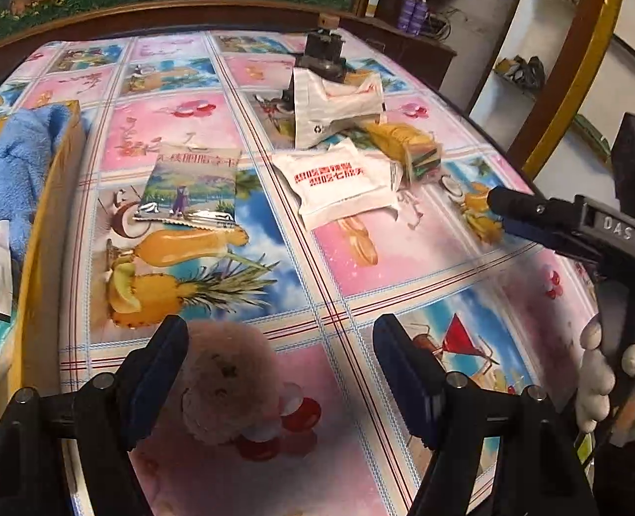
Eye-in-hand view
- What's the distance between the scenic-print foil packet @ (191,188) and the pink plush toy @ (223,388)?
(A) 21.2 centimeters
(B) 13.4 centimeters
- B
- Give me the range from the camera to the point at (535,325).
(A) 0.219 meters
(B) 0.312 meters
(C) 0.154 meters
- A
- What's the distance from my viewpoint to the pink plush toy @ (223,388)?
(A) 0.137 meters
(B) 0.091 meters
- A
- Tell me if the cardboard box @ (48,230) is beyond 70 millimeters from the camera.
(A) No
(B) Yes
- B
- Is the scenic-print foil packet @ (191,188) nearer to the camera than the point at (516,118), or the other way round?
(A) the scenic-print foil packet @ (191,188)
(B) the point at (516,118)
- A
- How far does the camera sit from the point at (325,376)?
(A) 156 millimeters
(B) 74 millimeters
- A
